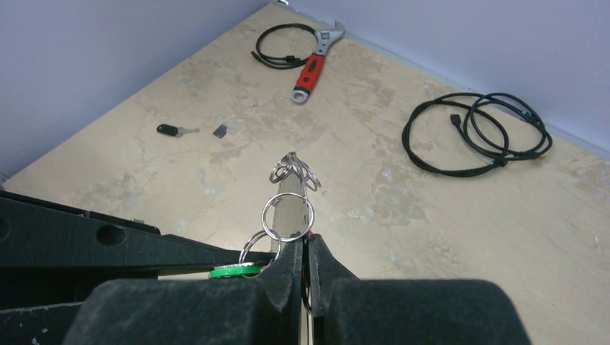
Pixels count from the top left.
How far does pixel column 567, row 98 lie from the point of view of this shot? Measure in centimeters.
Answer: Depth: 50.9 centimeters.
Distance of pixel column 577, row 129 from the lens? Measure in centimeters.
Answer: It's roughly 52.4 centimeters from the lens.
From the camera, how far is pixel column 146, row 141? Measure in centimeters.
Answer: Looks like 59.7 centimeters.
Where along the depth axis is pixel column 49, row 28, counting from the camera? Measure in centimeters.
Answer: Maybe 52.7 centimeters.
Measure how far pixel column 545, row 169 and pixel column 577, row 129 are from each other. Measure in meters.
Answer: Somewhere around 0.110 meters.
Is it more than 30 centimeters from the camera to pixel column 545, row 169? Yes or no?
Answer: Yes.
